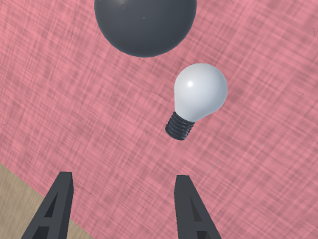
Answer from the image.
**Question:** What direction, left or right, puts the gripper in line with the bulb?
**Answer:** right

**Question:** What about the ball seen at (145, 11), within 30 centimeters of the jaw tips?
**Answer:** yes

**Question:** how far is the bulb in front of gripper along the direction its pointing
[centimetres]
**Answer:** 9.8

